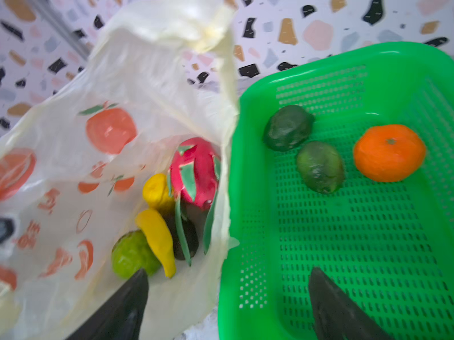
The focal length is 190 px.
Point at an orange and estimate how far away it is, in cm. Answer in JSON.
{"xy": [389, 152], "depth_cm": 23.6}
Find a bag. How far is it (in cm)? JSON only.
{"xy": [55, 165], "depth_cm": 20.9}
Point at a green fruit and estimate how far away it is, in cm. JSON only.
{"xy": [289, 126], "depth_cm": 30.7}
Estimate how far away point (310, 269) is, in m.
0.249
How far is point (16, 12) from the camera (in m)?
0.505
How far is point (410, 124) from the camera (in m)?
0.270
